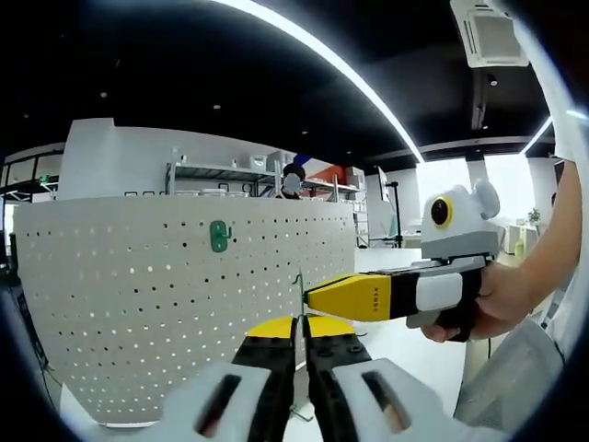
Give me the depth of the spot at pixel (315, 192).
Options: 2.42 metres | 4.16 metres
4.16 metres
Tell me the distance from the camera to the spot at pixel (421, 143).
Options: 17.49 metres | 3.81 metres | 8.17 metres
3.81 metres
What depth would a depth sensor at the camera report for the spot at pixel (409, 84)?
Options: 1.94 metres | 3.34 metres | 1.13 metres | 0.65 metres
1.94 metres
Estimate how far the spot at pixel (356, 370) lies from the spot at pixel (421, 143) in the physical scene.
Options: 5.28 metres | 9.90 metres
5.28 metres
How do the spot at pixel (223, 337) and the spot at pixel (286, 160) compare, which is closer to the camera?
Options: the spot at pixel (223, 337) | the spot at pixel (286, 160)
the spot at pixel (223, 337)
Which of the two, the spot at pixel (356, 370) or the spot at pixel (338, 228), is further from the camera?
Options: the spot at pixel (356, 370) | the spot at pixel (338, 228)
the spot at pixel (338, 228)
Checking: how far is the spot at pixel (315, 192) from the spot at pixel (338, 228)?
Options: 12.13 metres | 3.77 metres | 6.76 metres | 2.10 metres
3.77 metres
